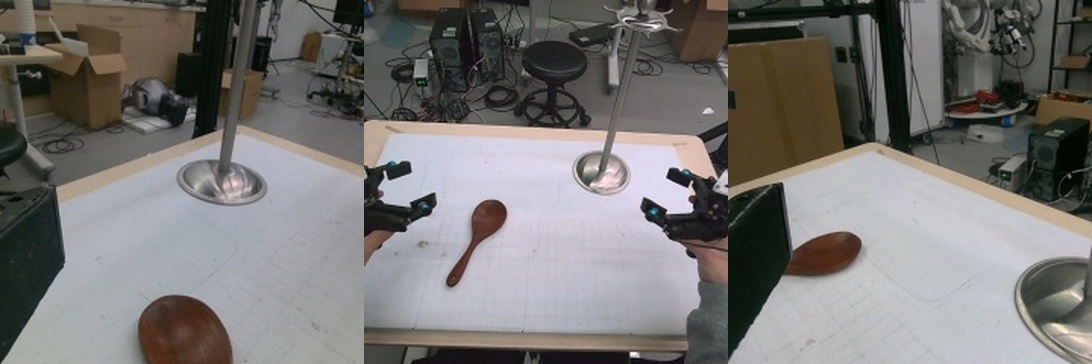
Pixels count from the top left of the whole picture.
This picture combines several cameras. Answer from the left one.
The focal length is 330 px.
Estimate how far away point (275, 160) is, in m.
0.651
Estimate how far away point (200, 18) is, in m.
3.331
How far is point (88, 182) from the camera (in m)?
0.525
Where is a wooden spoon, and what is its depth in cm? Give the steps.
Location: (185, 331)
Endpoints: (138, 328), (225, 328)
Size in the image = 225 − 138 = 87 px
Real size ≈ 7.3 cm
Depth = focal length × real size ÷ size in the image = 330 × 7.3 ÷ 87 = 27.7 cm
